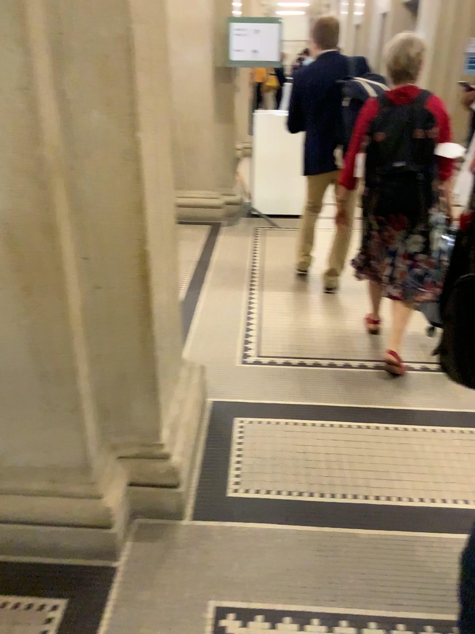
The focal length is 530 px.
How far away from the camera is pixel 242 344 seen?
3016 millimetres

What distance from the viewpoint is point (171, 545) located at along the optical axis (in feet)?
5.78

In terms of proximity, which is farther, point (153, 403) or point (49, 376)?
point (153, 403)

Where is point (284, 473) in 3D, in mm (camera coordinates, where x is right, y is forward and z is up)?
(182, 2076, -622)

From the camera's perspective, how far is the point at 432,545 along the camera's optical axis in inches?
69.5

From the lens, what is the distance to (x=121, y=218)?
1.50m

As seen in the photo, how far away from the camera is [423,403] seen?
2.50 metres

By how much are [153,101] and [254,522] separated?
1439mm

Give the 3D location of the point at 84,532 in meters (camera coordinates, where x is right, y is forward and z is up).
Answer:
(-0.49, 1.67, -0.69)

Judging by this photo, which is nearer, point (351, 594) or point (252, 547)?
point (351, 594)

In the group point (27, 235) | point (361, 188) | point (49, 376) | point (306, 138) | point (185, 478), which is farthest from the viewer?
point (306, 138)

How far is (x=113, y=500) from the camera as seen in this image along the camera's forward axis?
1679 mm

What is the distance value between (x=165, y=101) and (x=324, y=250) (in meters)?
2.26

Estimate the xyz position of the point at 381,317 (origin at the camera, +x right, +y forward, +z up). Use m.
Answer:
(0.89, 3.29, -0.01)

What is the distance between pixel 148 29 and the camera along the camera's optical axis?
59.4 inches

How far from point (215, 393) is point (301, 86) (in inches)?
79.9

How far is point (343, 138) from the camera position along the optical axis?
314cm

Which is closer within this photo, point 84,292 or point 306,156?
point 84,292

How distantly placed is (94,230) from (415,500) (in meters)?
1.48

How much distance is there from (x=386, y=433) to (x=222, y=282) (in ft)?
6.25

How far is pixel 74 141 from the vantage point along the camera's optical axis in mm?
1415

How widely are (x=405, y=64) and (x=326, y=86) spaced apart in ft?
2.81

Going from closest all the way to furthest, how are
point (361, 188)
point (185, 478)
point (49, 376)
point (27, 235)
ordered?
point (27, 235) → point (49, 376) → point (185, 478) → point (361, 188)
